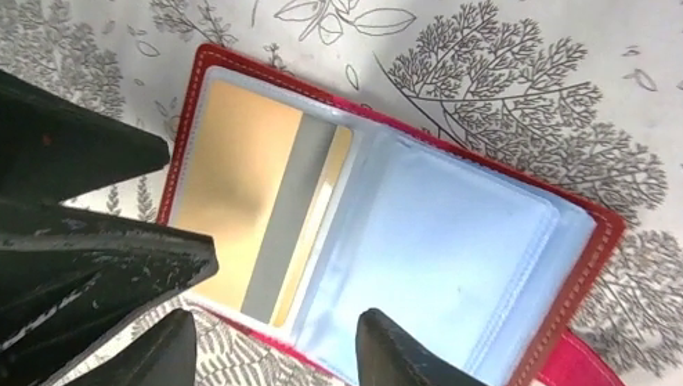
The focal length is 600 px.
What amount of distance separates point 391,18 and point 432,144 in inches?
1.69

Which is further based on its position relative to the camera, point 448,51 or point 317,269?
point 317,269

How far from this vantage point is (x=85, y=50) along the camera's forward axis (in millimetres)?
250

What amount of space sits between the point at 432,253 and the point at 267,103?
0.078m

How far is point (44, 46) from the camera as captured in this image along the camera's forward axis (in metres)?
0.257

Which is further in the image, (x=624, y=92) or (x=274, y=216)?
(x=274, y=216)

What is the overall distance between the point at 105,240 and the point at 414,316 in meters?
0.109

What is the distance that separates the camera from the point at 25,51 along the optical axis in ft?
0.858

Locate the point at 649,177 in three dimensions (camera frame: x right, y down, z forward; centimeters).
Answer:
(9.0, -0.4, 18.7)

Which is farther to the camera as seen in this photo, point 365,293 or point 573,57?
point 365,293

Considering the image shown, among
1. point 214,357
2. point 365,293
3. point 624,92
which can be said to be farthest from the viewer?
point 214,357

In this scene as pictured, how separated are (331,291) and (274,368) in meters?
0.052

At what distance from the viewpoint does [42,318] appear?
162 mm

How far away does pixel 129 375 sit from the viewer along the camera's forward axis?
9.2 centimetres

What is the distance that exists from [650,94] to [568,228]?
0.143ft

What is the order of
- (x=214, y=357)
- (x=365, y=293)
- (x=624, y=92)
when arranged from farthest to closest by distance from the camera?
(x=214, y=357) > (x=365, y=293) > (x=624, y=92)

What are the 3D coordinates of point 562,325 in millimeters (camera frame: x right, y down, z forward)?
(70, 43, 197)

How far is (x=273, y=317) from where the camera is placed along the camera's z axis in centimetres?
23.4

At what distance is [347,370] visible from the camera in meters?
0.229

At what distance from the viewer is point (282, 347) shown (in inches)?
9.67

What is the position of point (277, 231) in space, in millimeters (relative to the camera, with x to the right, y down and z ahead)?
(-25, 15, 226)

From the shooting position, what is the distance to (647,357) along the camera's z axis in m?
0.197

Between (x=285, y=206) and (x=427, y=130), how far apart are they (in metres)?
0.058
